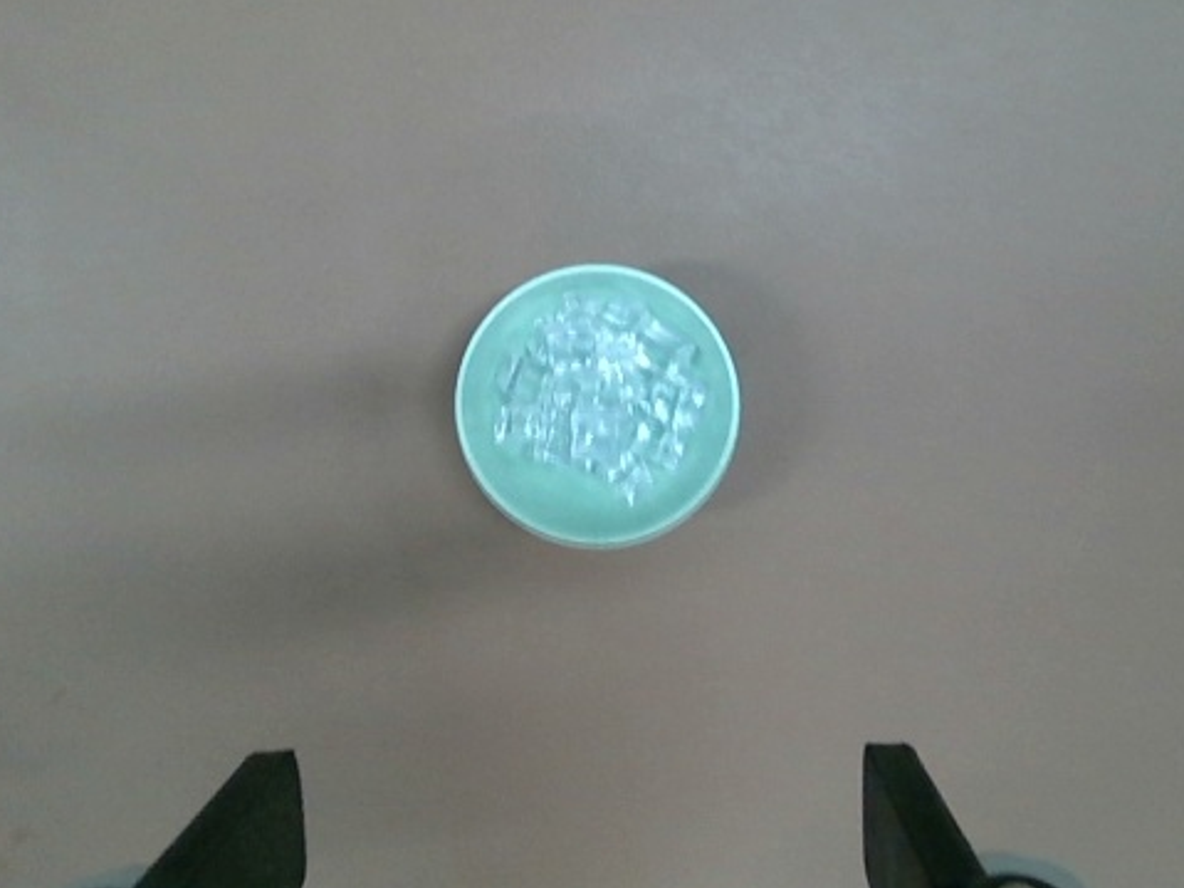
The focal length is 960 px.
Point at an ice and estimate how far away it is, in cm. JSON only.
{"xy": [604, 389], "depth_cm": 47.7}
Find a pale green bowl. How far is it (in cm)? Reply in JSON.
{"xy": [567, 505], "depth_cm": 48.1}
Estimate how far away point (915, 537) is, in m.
0.522
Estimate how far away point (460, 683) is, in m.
0.535
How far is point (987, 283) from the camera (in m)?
0.496
